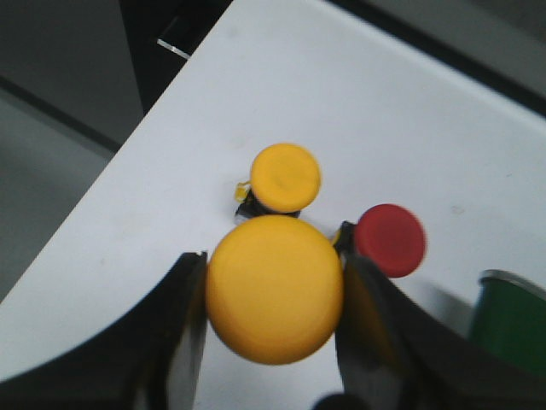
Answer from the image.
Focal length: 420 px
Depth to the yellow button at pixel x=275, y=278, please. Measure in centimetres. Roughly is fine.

About 11 centimetres from the camera.

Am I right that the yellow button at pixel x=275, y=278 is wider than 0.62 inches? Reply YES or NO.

YES

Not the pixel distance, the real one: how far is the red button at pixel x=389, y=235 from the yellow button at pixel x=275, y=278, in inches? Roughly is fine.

Estimated: 5 inches.

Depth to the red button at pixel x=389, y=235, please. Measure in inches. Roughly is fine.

That's 8 inches.

